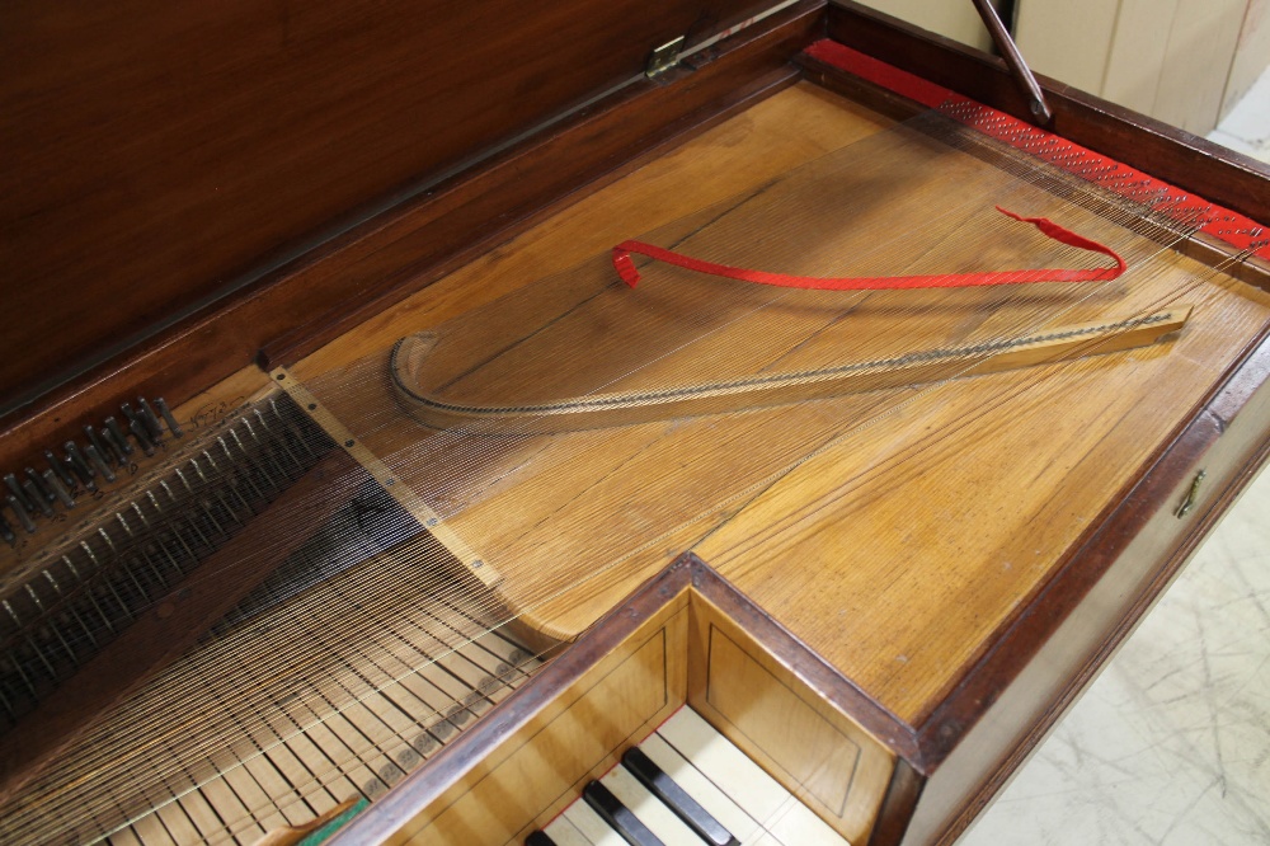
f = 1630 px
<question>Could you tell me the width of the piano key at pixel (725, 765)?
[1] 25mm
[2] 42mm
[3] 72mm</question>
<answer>[1] 25mm</answer>
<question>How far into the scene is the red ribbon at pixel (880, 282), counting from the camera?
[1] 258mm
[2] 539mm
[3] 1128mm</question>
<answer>[3] 1128mm</answer>
